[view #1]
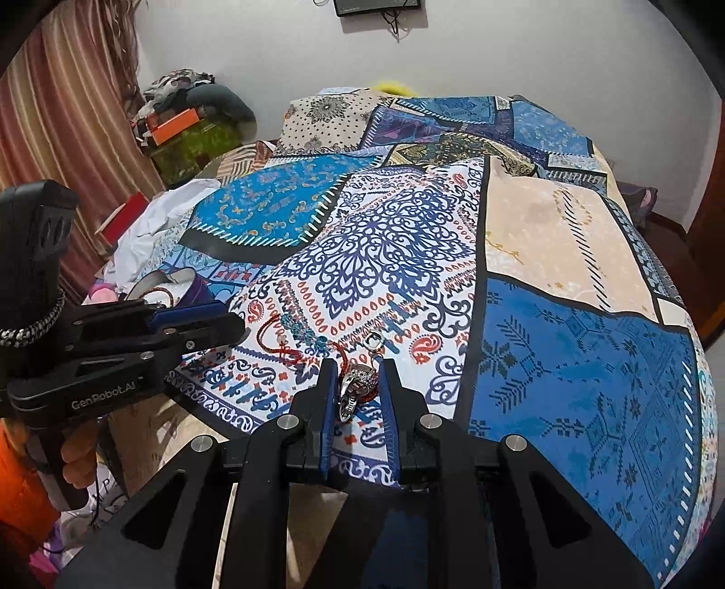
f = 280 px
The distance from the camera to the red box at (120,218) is 86.5 centimetres.
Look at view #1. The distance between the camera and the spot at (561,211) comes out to 21.5 centimetres.
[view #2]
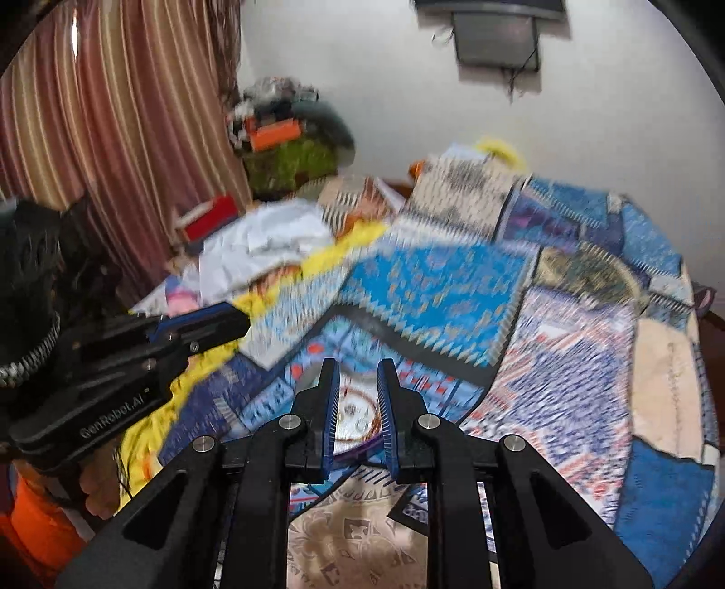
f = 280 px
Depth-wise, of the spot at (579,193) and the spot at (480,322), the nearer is the spot at (480,322).
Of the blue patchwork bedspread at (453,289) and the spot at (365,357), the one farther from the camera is the blue patchwork bedspread at (453,289).
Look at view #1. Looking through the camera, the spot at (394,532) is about 6.5 centimetres away.
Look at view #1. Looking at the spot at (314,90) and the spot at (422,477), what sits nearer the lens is the spot at (422,477).
